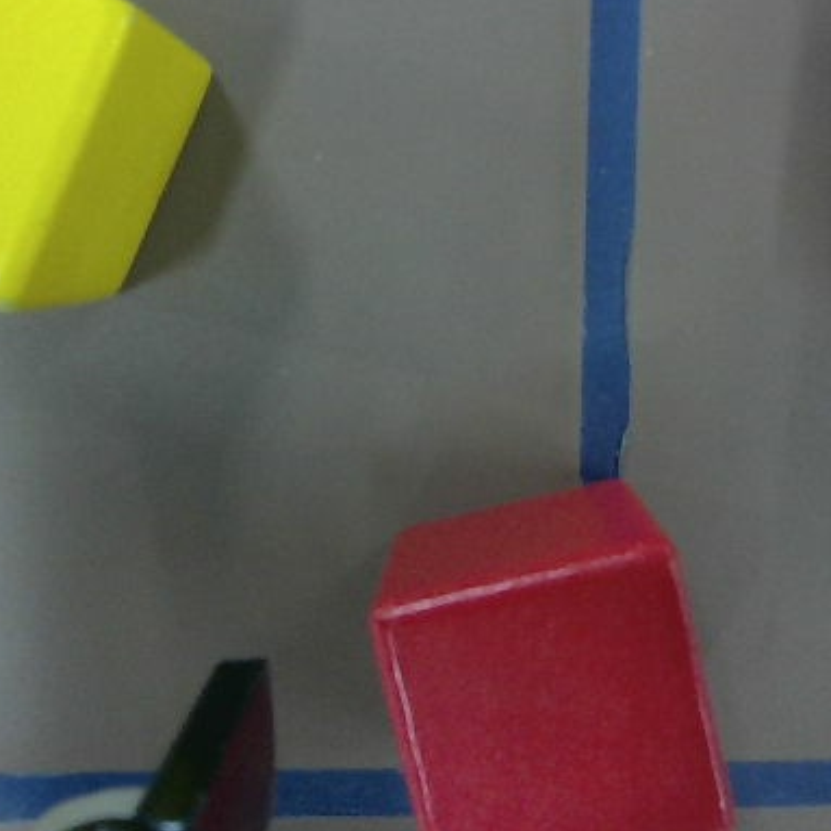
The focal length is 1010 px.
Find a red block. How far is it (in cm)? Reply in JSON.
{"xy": [537, 649], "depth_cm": 15.5}
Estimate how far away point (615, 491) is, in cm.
19.5
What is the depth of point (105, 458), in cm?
20.0
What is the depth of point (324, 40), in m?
0.196
